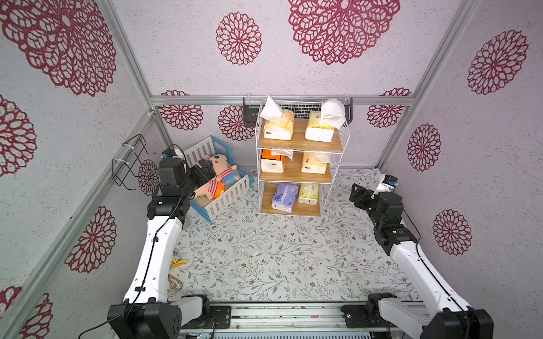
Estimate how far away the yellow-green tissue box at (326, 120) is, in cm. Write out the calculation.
Opposite edges: (322, 141), (331, 98)
Actual size ≈ 15.9 cm
Size in the image = √((331 - 322)² + (141 - 98)²) = 44 px
Focal length ≈ 210 px
Depth = focal length × actual size / size in the image = 210 × 15.9 / 44 = 75.9 cm
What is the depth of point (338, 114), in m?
0.72
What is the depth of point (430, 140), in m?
0.90
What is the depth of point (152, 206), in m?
0.50
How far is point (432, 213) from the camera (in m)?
0.89
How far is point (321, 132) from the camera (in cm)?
71.1
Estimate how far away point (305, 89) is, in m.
0.94
